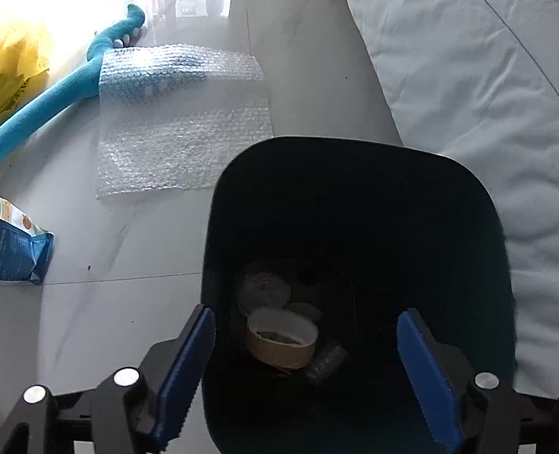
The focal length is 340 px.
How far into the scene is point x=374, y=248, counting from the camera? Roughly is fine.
About 15 inches.

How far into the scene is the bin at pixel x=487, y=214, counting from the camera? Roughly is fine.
About 9 inches.

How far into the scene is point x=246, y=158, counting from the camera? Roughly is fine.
About 8 inches.

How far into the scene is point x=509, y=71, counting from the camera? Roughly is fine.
About 8 inches.

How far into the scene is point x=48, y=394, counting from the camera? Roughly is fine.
About 3 inches.

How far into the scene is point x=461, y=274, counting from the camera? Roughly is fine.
About 11 inches.

